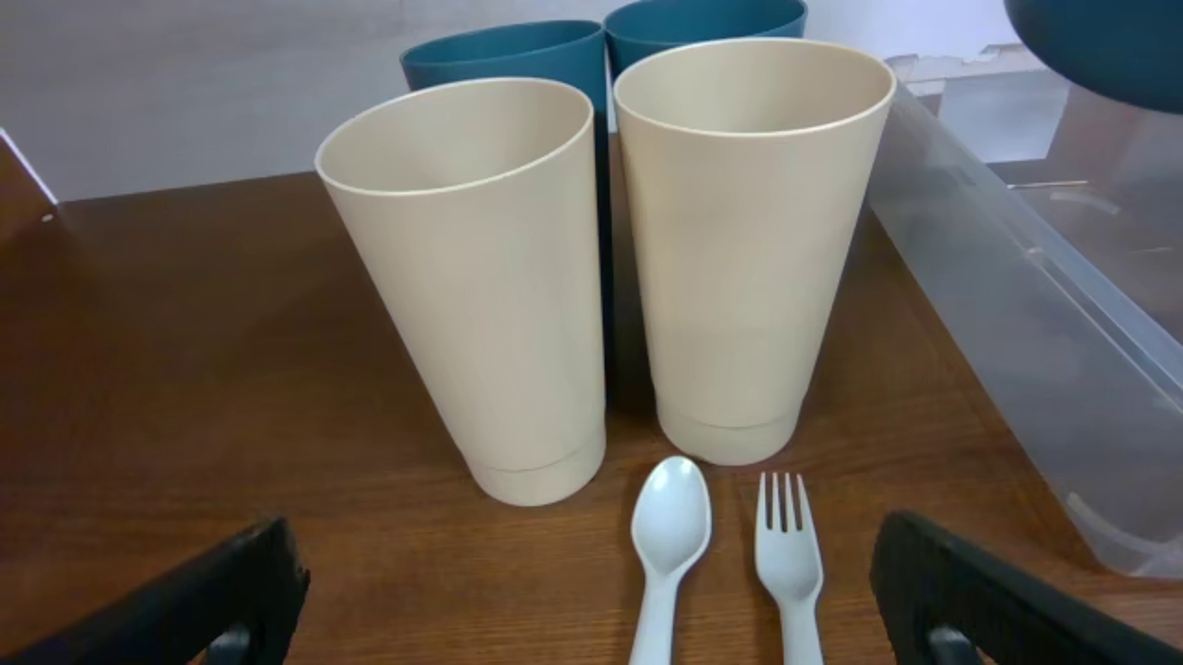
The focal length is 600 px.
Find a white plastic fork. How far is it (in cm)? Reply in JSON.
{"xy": [786, 545], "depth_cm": 24.4}
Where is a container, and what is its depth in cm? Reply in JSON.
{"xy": [457, 169], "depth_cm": 24.1}
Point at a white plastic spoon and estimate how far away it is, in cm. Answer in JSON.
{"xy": [671, 514], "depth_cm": 25.7}
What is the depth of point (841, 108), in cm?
21.6
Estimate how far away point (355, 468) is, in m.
0.307
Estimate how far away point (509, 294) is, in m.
0.190
